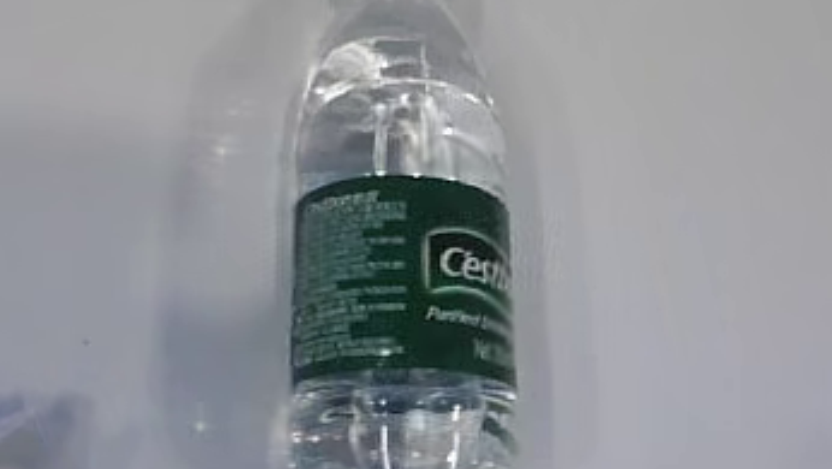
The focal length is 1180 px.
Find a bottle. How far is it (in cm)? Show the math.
Position in the image: (402, 253)
Opposite edges: (295, 216), (507, 220)
Size in pixels = √((507 - 295)² + (220 - 216)²) = 212 px
Actual size ≈ 5.7 cm
Depth = focal length × actual size / size in pixels = 1180 × 5.7 / 212 = 31.7 cm
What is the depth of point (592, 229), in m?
0.380
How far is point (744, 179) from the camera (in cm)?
39.7
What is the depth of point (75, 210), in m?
0.348
